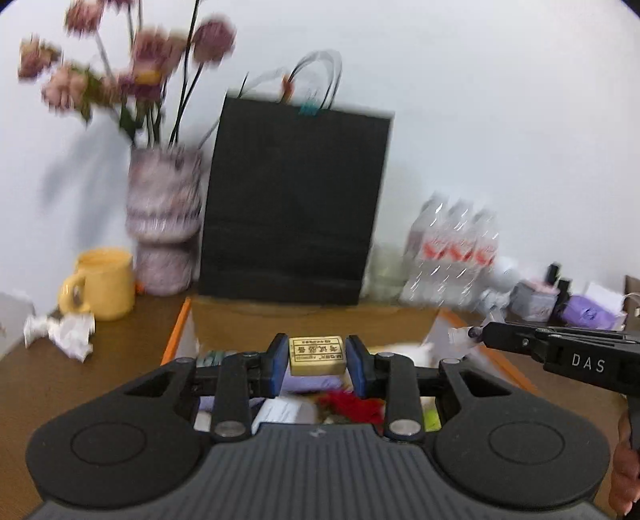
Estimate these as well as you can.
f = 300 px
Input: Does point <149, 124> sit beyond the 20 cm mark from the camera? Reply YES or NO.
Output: YES
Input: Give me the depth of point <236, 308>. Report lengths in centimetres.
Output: It's 32.2 cm away.
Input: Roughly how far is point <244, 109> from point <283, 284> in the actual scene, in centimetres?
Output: About 26.9 cm.
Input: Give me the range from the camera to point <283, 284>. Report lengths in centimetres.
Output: About 45.5 cm.
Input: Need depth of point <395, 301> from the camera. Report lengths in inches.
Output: It's roughly 21.8 in from the lens.
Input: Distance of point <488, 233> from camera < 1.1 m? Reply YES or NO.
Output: YES
